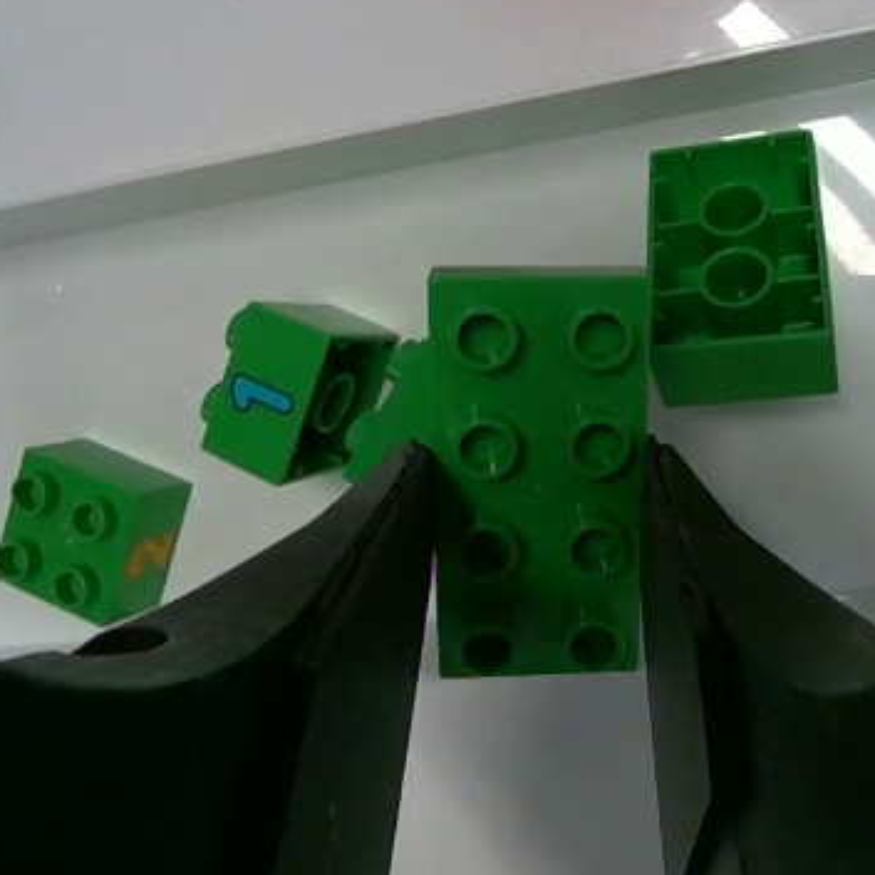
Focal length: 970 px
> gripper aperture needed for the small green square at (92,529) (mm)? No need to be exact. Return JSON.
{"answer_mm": 36}
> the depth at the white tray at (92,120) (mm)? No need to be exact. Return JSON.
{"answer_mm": 231}
